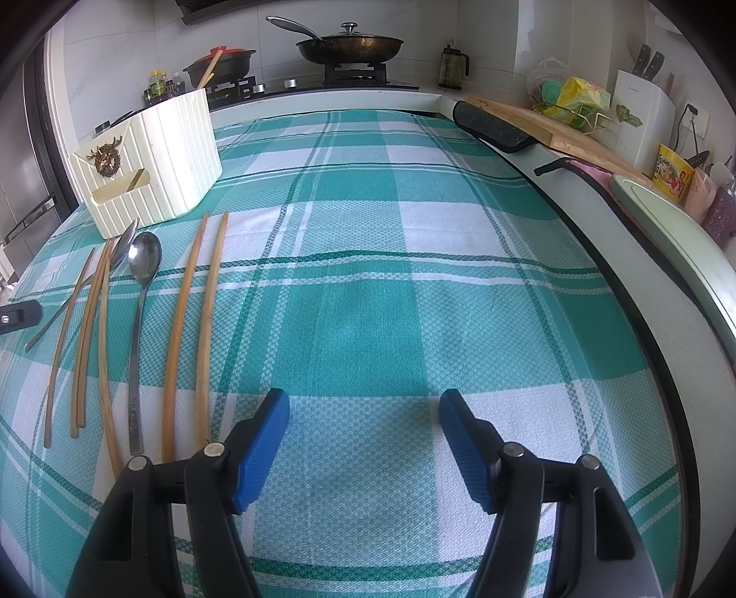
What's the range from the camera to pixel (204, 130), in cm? I'd estimate 23.1 cm.
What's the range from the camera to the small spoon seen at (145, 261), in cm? I'd estimate 17.4 cm.
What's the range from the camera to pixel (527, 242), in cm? I'd estimate 19.9 cm.
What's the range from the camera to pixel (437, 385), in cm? I'd estimate 12.5 cm.
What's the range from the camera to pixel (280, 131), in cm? I'd estimate 42.3 cm.
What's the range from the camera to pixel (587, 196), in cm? I'd estimate 16.8 cm.
